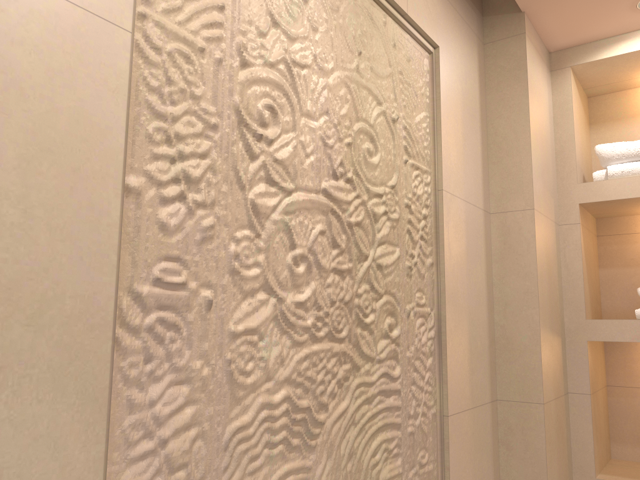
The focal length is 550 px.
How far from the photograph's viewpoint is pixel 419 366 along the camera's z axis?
4.80 ft

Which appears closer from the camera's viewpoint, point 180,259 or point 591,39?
point 180,259

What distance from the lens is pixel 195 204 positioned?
2.82 ft

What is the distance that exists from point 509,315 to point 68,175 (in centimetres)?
158

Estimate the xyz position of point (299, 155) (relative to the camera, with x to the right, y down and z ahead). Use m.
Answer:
(-0.04, -0.17, 1.10)

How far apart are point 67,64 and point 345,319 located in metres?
0.74

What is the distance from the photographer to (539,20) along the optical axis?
6.69ft

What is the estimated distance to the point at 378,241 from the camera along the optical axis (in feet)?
4.37

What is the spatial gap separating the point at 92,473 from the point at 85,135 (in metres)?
0.41

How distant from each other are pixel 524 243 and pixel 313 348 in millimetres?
1082

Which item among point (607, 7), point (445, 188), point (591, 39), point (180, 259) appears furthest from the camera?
point (591, 39)

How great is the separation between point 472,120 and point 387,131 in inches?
23.3

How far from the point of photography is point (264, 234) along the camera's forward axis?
3.26 feet

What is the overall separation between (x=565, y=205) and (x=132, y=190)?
6.12ft

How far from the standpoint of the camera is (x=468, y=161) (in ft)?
5.97

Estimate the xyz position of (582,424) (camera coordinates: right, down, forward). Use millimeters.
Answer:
(968, 678, 2042)

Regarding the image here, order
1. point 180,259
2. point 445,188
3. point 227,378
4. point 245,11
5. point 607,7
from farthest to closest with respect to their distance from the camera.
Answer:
point 607,7, point 445,188, point 245,11, point 227,378, point 180,259

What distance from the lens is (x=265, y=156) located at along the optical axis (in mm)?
1015

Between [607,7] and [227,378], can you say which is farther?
[607,7]

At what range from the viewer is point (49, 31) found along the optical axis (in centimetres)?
66

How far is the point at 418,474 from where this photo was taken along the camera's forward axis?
4.61 feet

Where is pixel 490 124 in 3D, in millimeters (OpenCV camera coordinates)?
(616, -419, 2005)

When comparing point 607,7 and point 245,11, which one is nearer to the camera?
point 245,11
